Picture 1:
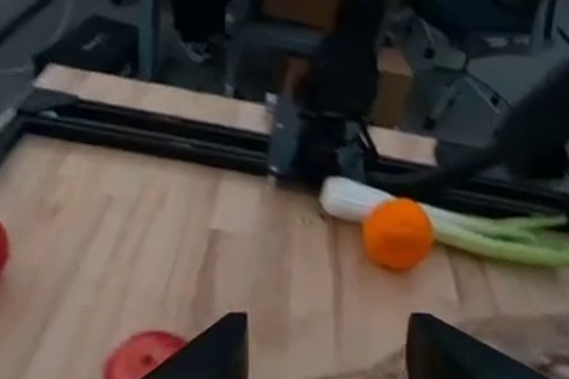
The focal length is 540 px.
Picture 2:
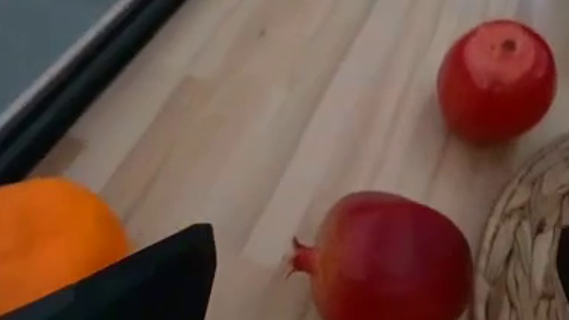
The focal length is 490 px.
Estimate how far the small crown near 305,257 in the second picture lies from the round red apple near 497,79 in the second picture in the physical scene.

16.6 cm

